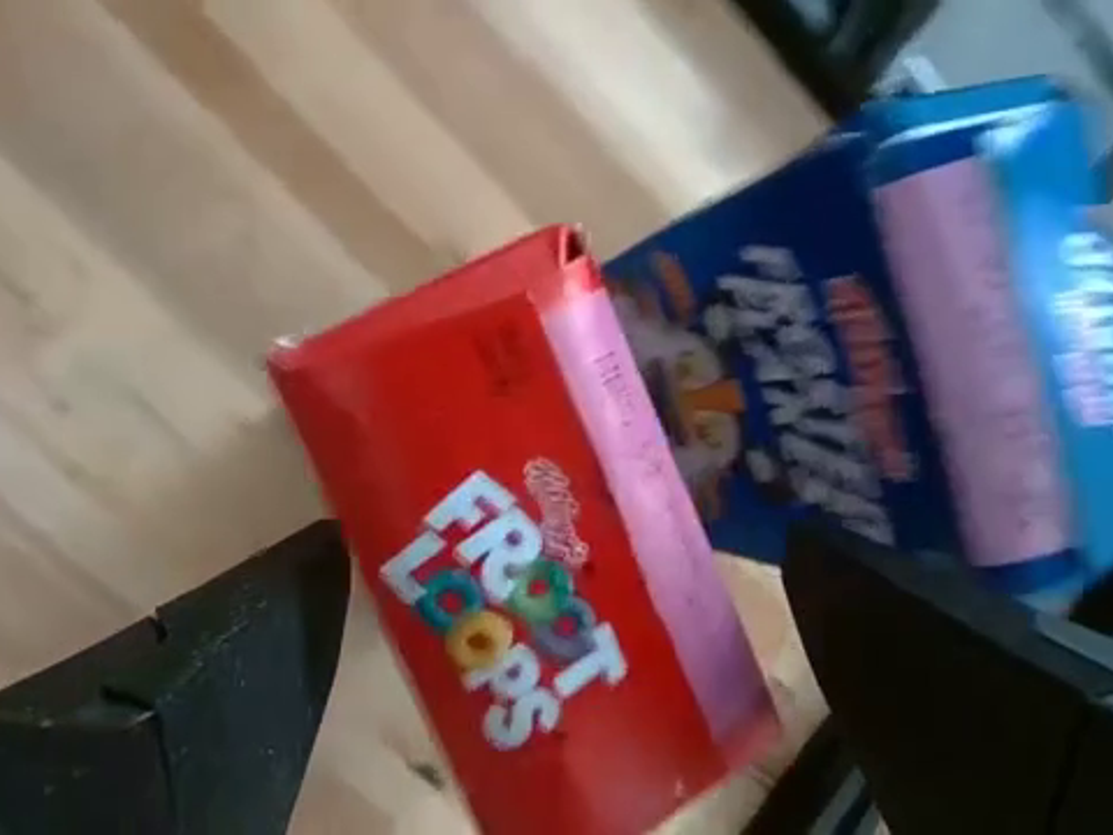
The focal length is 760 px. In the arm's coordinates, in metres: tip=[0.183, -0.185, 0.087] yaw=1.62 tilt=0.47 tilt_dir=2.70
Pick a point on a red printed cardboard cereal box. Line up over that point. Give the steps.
Red printed cardboard cereal box: pixel (467, 402)
Going straight down, the gripper lands at: (580, 544)
Error right in the image ≈ -0.022 m
Error up in the image ≈ 0.018 m
Image right, in the arm's axes = (cos(yaw), sin(yaw)) = (cos(1.62), sin(1.62)) = (-0.049, 0.999)
Image up, in the arm's axes = (-sin(yaw), cos(yaw)) = (-0.999, -0.049)
Move = error right × image right + error up × image up = -0.022 × (-0.049, 0.999) + 0.018 × (-0.999, -0.049) = (-0.017, -0.023) m
Target = tip + move = (0.183, -0.185) + (-0.017, -0.023) = (0.166, -0.208) m
Distance to move = √((-0.017)² + (-0.023)²) = 0.029 m
Lined up already (within 0.02 m)? 0.029 ≥ 0.02, so no
